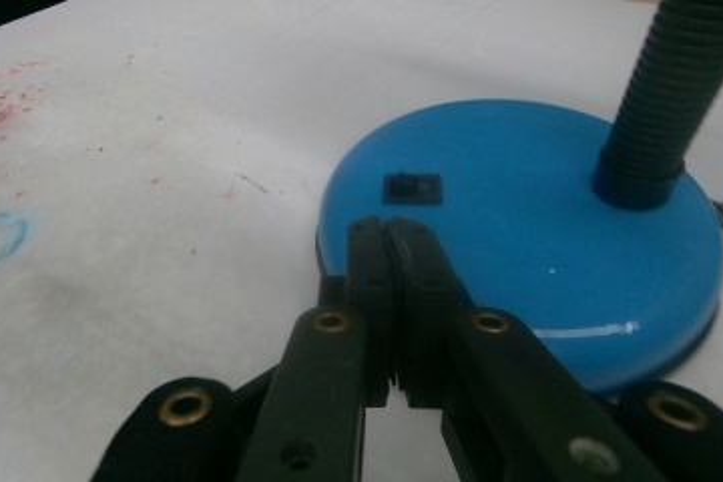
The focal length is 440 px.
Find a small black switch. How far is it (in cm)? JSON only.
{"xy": [412, 187], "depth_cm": 15.9}
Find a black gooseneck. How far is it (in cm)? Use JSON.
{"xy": [675, 91], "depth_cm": 11.7}
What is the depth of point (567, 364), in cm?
11.6
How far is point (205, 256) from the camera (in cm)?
18.3
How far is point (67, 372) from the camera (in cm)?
15.1
